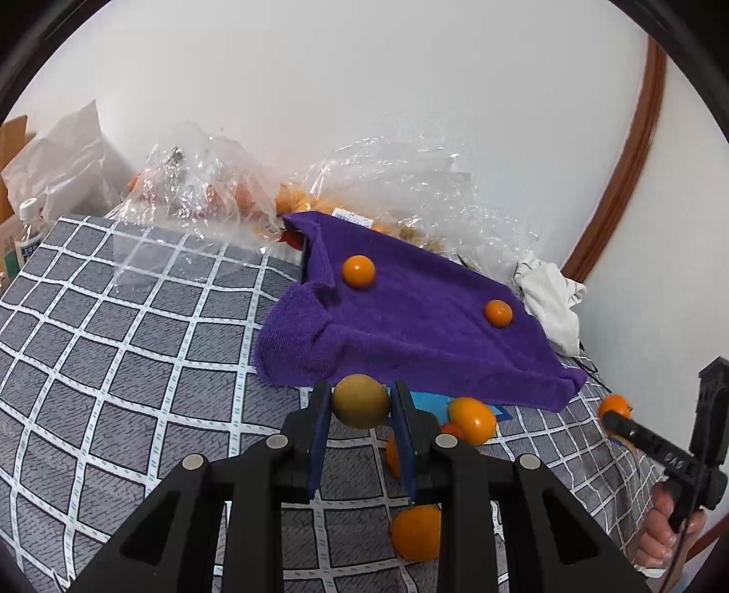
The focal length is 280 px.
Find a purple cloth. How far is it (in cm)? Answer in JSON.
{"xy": [416, 328], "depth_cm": 27.2}
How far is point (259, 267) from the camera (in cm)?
24.4
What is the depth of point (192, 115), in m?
0.307
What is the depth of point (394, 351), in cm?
18.6
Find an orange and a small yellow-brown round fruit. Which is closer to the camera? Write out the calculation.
Orange: at (469, 414), depth ≈ 18.4 cm
Small yellow-brown round fruit: at (360, 402), depth ≈ 10.9 cm
Compare the depths: 10.9 < 18.4
Answer: small yellow-brown round fruit
